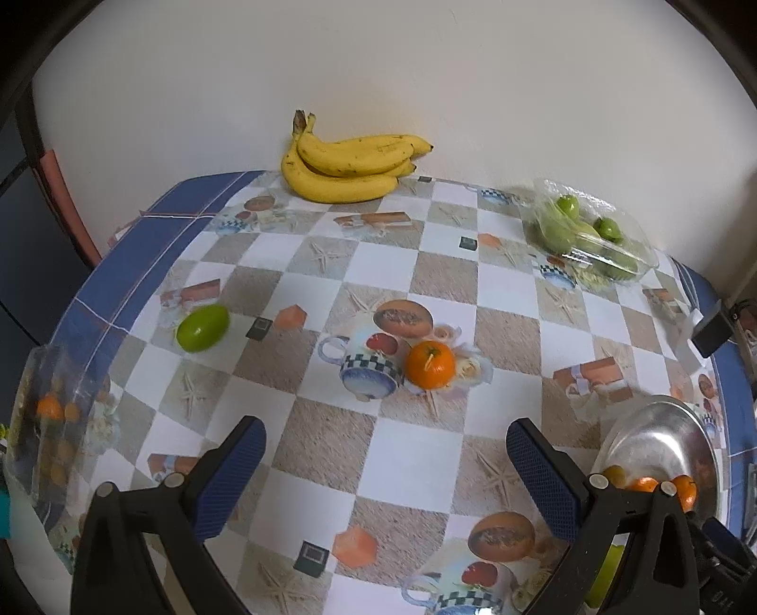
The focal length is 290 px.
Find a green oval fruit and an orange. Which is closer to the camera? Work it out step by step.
Green oval fruit: at (206, 325), depth ≈ 22.8 cm
Orange: at (429, 366), depth ≈ 20.4 cm
Depths: 20.4 < 22.8
Answer: orange
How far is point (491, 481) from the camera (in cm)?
18.4
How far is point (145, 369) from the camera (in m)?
0.23
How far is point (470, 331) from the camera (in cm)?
25.5
